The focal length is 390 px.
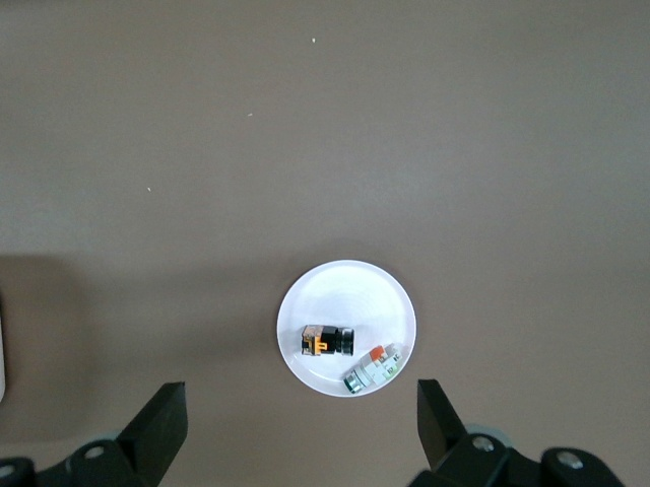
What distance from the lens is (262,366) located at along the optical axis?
0.539 metres

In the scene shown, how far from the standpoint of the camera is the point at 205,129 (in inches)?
20.46

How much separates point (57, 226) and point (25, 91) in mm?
181

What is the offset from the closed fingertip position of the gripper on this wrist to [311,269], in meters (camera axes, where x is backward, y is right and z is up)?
(-0.369, -0.011, 0.027)

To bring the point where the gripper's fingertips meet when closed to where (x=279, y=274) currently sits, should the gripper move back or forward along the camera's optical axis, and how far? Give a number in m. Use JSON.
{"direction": "forward", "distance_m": 0.369}

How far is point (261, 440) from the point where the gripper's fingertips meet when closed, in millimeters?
443

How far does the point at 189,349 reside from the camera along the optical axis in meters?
0.536

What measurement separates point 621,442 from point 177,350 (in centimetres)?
63.6

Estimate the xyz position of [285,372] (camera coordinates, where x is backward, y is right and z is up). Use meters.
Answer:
(-0.540, -0.057, -0.176)

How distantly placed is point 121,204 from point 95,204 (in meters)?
0.034

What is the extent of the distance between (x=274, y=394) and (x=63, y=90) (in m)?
0.495

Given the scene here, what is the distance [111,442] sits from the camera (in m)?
0.109

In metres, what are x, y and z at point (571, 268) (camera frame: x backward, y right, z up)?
(-0.537, 0.336, -0.032)

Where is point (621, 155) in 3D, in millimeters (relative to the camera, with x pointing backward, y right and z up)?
(-530, 400, 122)

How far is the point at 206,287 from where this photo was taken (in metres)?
0.532

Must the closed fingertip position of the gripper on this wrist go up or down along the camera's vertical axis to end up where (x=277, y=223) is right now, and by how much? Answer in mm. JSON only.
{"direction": "up", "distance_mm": 89}

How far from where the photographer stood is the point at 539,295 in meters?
0.539

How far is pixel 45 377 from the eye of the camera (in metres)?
0.534

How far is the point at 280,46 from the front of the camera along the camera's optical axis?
1.690ft

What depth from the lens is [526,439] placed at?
55.0 cm

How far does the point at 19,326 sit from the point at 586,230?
78.6 centimetres

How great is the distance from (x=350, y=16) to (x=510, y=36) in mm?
214
